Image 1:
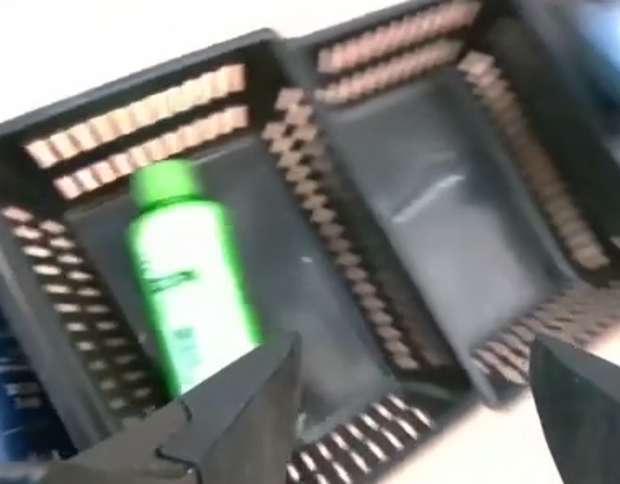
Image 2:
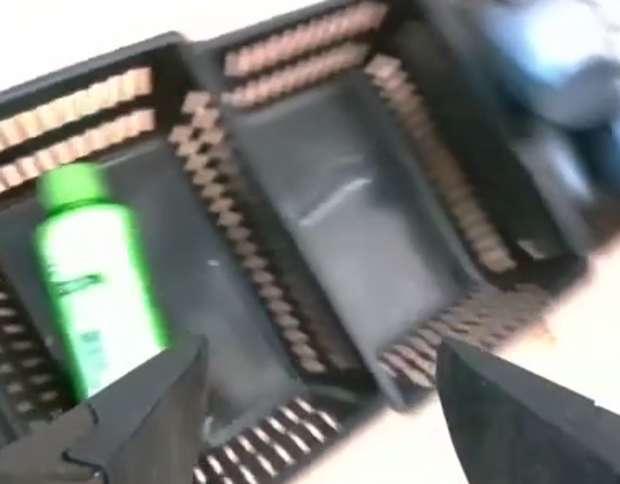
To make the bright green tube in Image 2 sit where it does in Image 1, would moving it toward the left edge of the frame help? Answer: no
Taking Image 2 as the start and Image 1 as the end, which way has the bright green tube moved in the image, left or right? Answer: right
